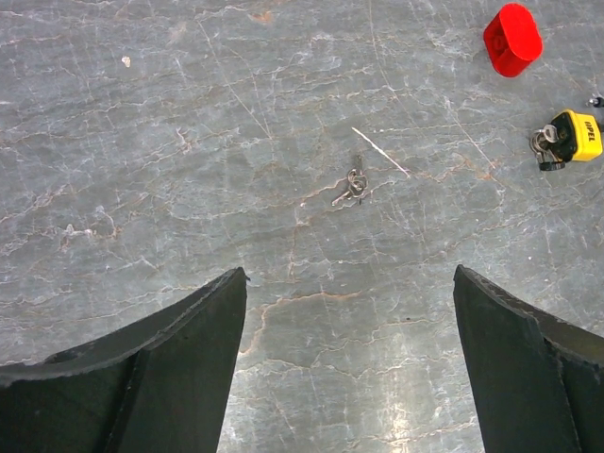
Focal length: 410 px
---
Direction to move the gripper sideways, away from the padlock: left.
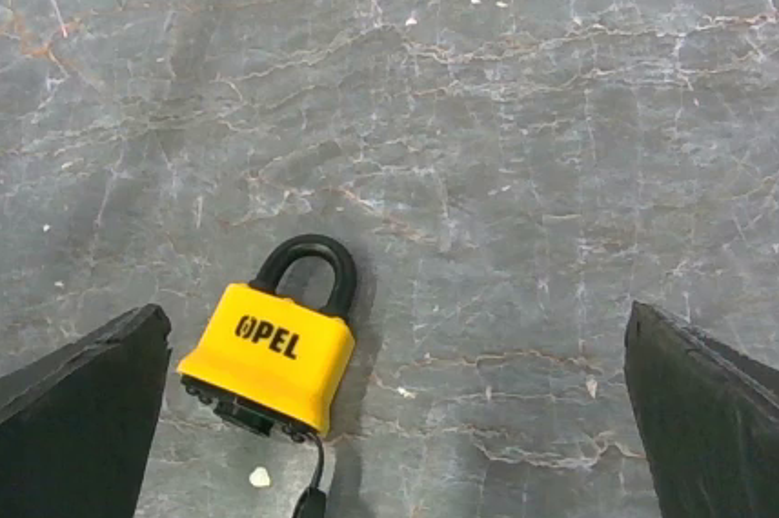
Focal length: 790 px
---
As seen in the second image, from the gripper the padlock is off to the left.
